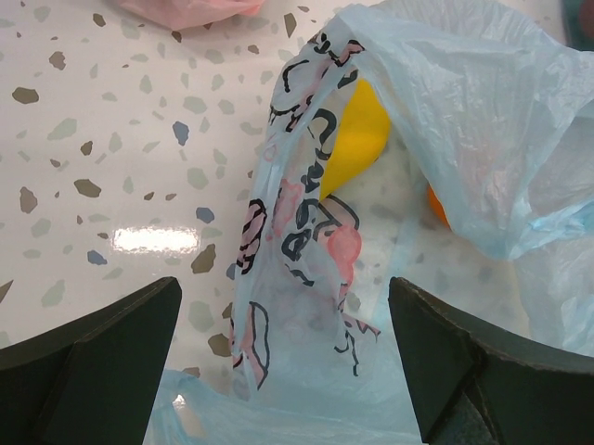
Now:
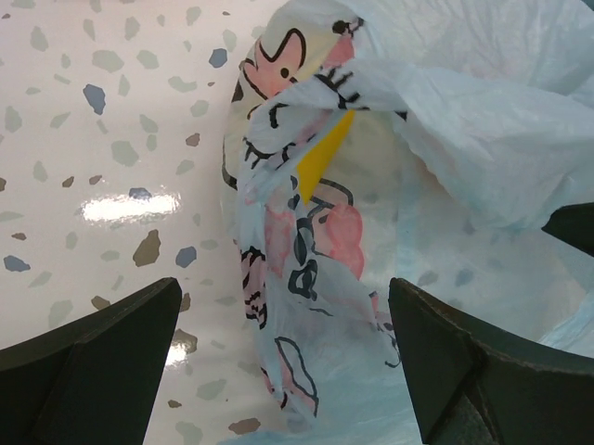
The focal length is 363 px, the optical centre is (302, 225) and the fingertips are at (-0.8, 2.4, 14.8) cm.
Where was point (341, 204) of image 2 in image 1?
[347, 226]
